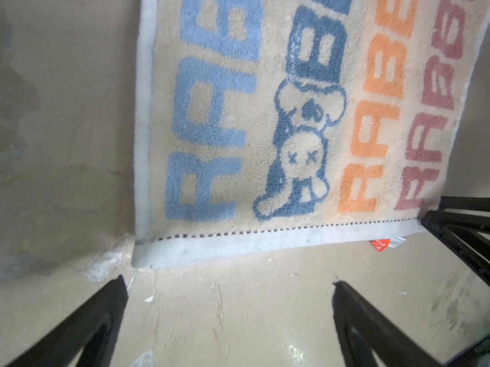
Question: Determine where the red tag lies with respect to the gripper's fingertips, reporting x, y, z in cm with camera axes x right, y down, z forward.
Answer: 13.7, 1.1, 10.0

